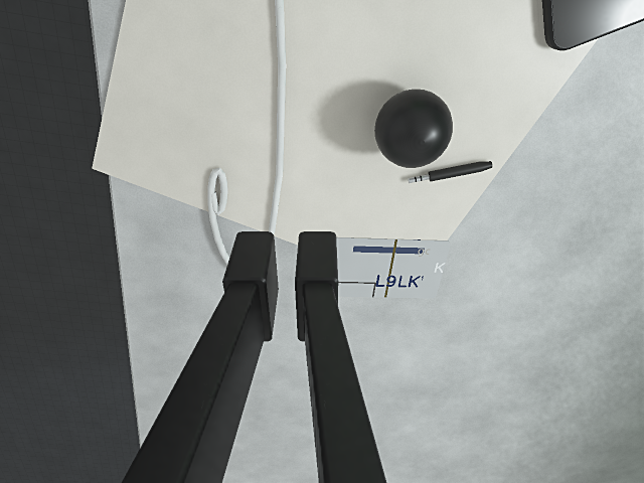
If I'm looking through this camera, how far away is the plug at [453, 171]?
10.5 inches
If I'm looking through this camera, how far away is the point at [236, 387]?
3.3 inches
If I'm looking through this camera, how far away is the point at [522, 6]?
8.7 inches
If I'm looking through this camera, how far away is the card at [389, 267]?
12.3 inches
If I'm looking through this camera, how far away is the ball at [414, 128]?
8.4 inches
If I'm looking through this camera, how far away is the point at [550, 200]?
11.4 inches
